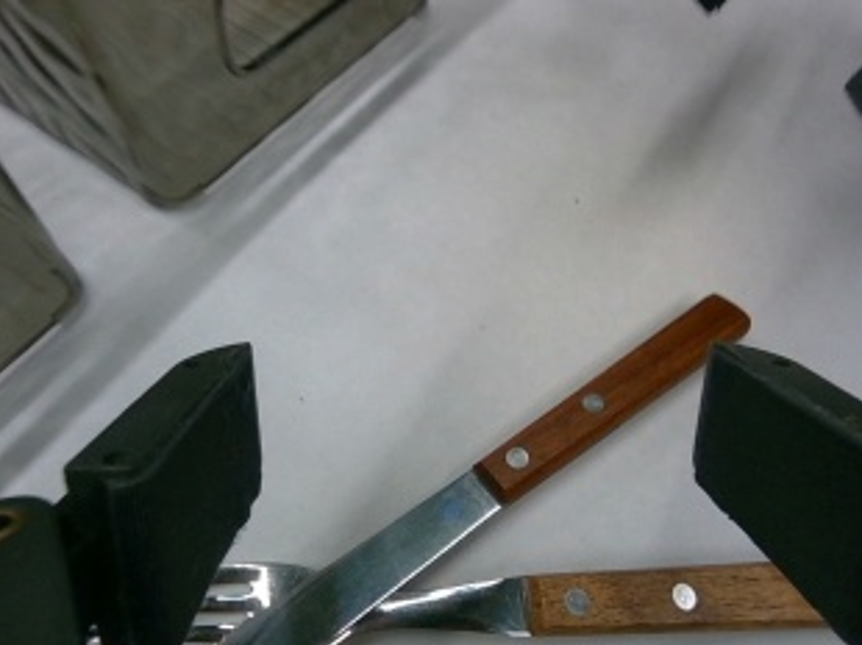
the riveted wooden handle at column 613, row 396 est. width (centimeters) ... 1.3
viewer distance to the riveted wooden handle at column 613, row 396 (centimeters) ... 16.5
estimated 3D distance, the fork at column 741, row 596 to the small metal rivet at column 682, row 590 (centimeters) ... 1.5
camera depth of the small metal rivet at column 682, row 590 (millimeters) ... 143
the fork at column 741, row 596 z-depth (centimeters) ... 14.4
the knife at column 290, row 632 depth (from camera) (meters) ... 0.134
